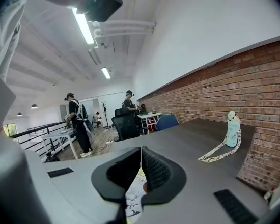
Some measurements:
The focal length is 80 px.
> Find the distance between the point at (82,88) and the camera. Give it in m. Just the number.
4.81
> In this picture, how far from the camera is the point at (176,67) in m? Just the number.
1.18
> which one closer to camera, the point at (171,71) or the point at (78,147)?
point at (171,71)
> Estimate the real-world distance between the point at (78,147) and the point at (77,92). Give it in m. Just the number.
4.20
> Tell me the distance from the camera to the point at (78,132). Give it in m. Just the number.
1.94
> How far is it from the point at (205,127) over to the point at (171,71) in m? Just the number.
1.16
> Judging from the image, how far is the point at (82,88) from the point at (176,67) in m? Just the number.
6.24
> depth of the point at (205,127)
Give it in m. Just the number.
0.74
